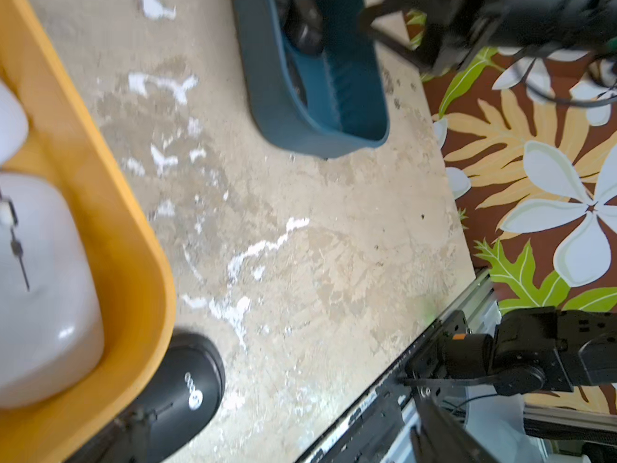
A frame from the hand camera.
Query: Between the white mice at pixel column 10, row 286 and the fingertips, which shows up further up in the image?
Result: The white mice at pixel column 10, row 286
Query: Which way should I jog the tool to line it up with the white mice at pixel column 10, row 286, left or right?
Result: Left
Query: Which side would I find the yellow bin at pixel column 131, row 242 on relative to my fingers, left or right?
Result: Left
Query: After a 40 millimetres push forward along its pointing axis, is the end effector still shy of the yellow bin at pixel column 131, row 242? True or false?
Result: True
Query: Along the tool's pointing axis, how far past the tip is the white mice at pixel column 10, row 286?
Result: About 0.061 metres
